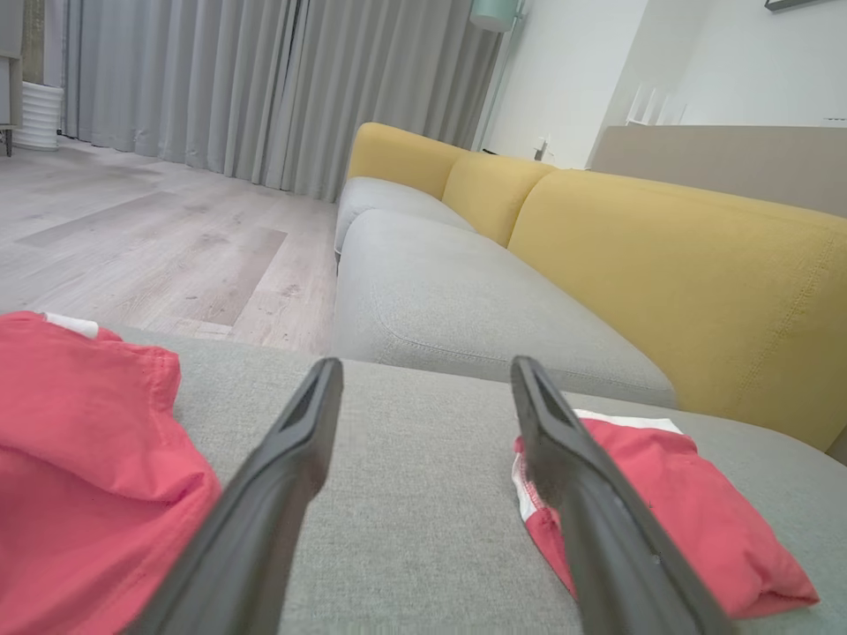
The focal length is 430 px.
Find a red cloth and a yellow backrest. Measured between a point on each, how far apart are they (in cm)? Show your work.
Red cloth: at (41, 486), depth: about 16.5 cm
Yellow backrest: at (759, 292), depth: about 69.2 cm
Difference across the image: about 71.3 cm
Depth difference = 69.2 - 16.5 = 52.7 cm
Straight-line distance = sqrt(difference across the image^2 + depth difference^2) = sqrt(71.3^2 + 52.7^2) = 88.7 cm
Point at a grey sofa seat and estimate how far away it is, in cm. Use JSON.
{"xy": [448, 307], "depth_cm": 69.7}
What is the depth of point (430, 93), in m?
3.253
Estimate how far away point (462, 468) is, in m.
0.295
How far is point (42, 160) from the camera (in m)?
2.180
